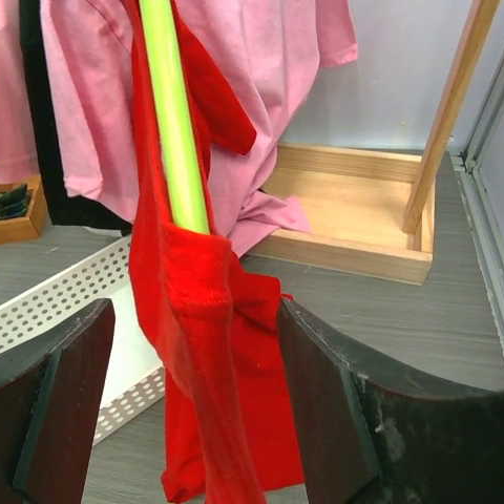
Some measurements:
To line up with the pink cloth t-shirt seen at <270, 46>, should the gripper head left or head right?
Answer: Right
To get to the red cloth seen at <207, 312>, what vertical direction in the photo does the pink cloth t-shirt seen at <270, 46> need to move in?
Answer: Down
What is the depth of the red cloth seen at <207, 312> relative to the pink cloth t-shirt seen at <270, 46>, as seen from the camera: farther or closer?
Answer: Closer
